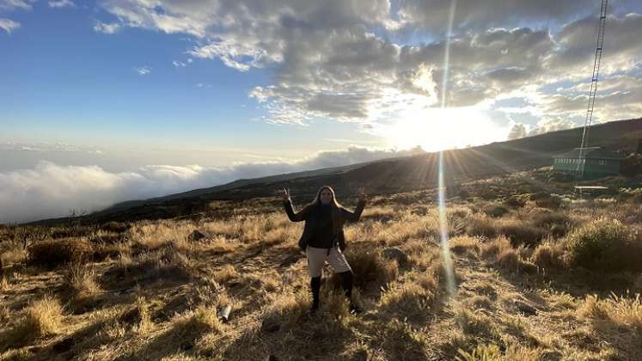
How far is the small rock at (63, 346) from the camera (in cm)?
482.8
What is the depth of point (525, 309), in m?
5.373
